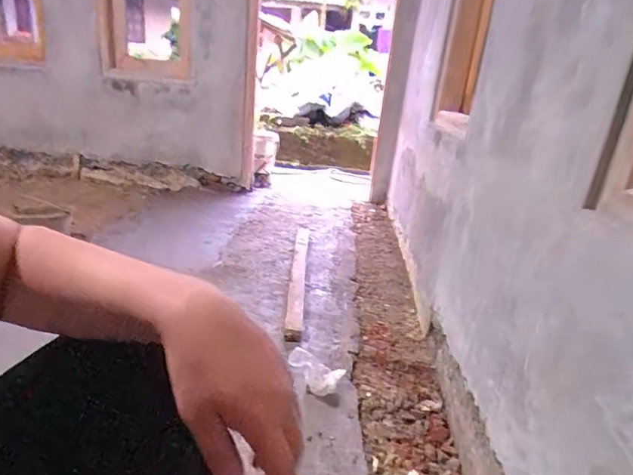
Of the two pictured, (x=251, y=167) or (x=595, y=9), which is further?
(x=251, y=167)

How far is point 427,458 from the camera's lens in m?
1.044

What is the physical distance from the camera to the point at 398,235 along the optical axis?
91.67 inches

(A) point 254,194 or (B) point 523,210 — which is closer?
(B) point 523,210

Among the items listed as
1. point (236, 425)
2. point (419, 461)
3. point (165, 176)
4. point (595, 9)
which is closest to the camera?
point (236, 425)

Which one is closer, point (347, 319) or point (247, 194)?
point (347, 319)

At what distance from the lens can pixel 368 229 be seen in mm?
2497

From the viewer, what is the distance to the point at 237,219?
7.842 ft

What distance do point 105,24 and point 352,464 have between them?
2584 mm

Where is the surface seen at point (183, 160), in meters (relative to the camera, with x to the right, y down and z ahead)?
(-0.831, -0.479, 2.774)

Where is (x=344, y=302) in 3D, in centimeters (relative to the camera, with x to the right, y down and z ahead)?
(10.5, 24.2, 165.6)

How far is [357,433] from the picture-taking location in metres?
1.065

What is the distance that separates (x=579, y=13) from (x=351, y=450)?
976 millimetres

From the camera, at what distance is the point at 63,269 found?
0.411m

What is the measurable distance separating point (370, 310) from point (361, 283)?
229 mm

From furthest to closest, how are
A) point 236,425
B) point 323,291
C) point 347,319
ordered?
point 323,291 → point 347,319 → point 236,425

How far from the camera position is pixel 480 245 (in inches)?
53.74

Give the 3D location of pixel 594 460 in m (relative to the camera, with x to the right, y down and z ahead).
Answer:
(0.350, 0.281, 0.561)

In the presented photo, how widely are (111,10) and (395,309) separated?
223.8cm

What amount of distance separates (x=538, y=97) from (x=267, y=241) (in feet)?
4.812

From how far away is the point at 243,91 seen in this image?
280.9 centimetres

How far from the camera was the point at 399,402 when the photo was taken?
1.218 meters
